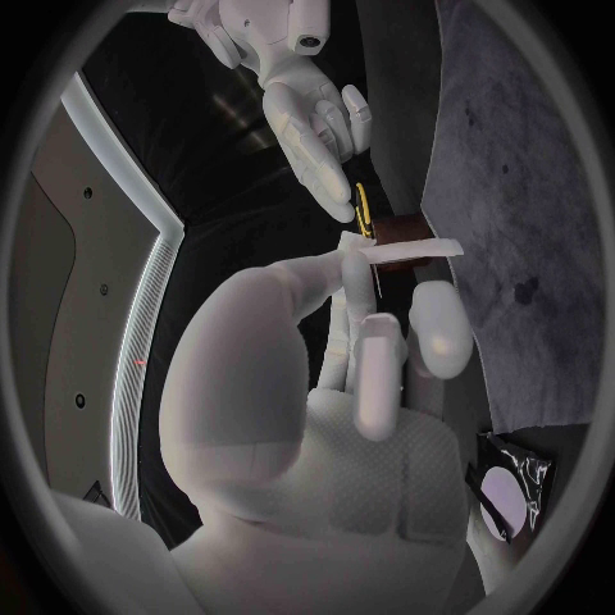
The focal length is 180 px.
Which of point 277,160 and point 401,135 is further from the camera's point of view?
point 277,160

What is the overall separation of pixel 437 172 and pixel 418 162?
0.239 ft

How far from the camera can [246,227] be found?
1.07m

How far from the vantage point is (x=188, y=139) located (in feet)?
2.62

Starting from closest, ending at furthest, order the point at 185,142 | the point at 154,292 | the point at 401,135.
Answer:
the point at 401,135 → the point at 185,142 → the point at 154,292

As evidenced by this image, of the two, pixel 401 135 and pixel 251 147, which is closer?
pixel 401 135

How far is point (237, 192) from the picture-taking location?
3.830 ft

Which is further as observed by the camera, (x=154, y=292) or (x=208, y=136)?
(x=154, y=292)

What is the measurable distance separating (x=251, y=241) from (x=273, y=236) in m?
0.15

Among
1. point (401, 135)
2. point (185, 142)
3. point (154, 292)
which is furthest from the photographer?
point (154, 292)

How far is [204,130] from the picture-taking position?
783 mm

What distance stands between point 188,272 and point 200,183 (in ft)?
1.87

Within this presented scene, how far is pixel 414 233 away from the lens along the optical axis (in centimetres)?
25.8

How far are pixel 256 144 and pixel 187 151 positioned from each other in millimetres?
526

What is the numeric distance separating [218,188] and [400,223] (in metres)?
1.37

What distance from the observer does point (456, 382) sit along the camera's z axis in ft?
0.68

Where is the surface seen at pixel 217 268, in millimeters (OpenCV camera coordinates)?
(-607, -202, 1033)

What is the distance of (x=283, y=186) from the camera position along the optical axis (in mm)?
1066

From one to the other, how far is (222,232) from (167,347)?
0.78 m

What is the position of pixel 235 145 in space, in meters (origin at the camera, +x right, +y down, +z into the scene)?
(-0.500, -0.868, 0.906)

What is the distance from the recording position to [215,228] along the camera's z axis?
117.6cm

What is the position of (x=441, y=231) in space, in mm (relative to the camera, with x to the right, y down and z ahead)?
(211, -97, 218)

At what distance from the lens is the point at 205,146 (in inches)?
34.15
